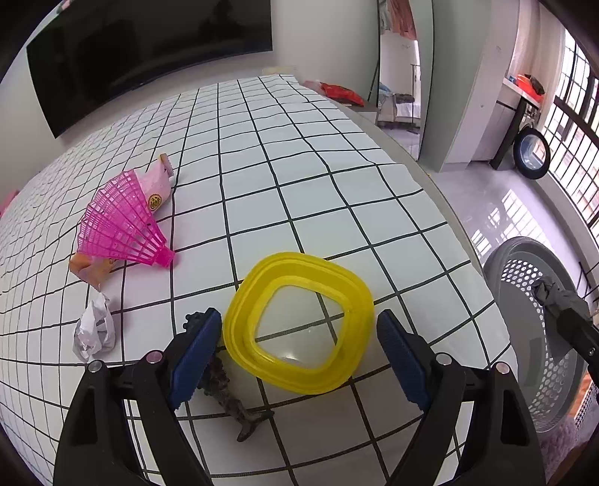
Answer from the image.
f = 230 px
range to pixel (169, 316) - 12.7 centimetres
farther-by pixel (400, 95) vs pixel (227, 83) - 181.4 centimetres
point-to-point distance pixel (227, 83)–pixel (105, 207) - 46.7 centimetres
pixel (218, 294) observed depth - 13.7 centimetres
pixel (105, 207) depth (from camera) - 10.0 centimetres
range pixel (169, 316) to pixel (471, 383) - 16.4 centimetres
